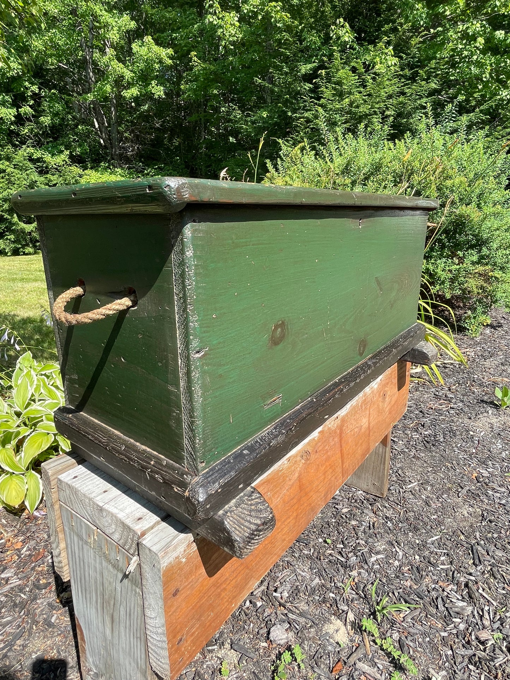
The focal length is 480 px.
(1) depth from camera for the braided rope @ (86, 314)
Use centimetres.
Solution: 69 centimetres
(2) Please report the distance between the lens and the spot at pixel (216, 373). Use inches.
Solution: 28 inches
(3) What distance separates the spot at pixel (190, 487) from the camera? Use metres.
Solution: 0.69 metres
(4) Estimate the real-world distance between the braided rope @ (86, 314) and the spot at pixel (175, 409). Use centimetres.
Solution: 19 centimetres
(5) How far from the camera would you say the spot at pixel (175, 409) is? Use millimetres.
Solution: 702 millimetres
